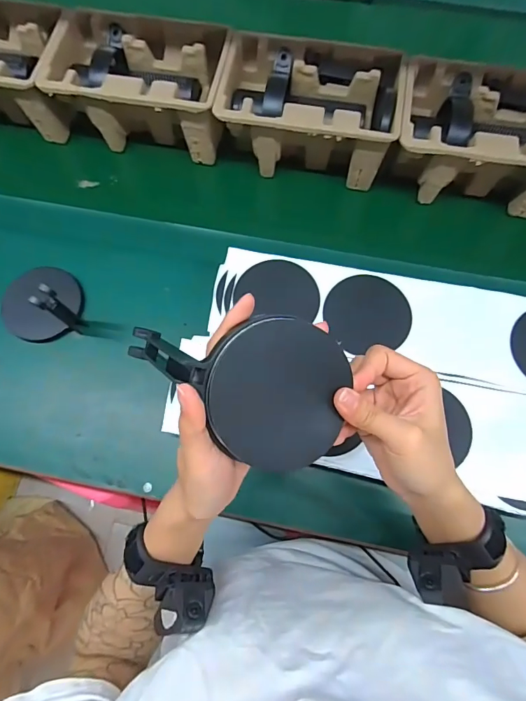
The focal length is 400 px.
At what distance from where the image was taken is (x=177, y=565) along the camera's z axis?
309mm

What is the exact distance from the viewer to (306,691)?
0.234m

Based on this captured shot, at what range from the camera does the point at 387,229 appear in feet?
2.075

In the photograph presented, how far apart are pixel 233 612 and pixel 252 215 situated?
592 millimetres

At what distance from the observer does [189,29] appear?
54.7cm

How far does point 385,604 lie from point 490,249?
21.76 inches

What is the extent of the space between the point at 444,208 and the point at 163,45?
0.461 metres

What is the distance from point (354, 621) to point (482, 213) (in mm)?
570

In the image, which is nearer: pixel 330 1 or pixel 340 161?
pixel 340 161

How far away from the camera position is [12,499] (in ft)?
3.545

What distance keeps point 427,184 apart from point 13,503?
120.9cm

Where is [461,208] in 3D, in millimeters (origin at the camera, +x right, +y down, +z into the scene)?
(296, -212, 602)

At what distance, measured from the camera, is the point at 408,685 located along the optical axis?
0.227 m

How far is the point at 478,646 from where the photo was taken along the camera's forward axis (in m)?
0.242

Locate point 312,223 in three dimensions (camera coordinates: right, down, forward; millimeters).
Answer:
(82, -212, 675)

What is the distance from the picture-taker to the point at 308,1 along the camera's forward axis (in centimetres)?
74.8

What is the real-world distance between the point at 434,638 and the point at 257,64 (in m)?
0.646

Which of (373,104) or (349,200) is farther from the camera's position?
(349,200)

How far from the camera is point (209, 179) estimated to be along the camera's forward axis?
2.239 ft

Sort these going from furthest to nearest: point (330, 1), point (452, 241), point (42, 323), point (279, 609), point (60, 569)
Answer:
1. point (60, 569)
2. point (330, 1)
3. point (452, 241)
4. point (42, 323)
5. point (279, 609)

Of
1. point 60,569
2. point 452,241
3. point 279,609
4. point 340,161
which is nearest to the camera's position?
point 279,609

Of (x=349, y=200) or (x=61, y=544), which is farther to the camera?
(x=61, y=544)

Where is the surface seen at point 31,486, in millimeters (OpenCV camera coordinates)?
(-657, 386, 1146)
